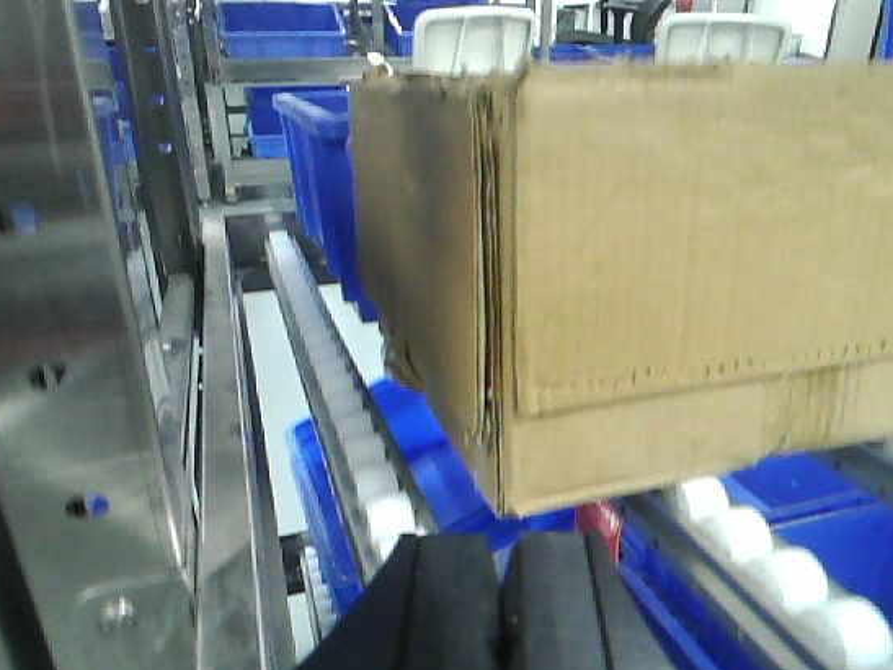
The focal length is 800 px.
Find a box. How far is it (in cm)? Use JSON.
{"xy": [717, 278], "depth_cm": 35.7}
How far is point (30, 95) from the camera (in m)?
0.21
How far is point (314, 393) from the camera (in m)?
0.55
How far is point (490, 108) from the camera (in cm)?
30.4
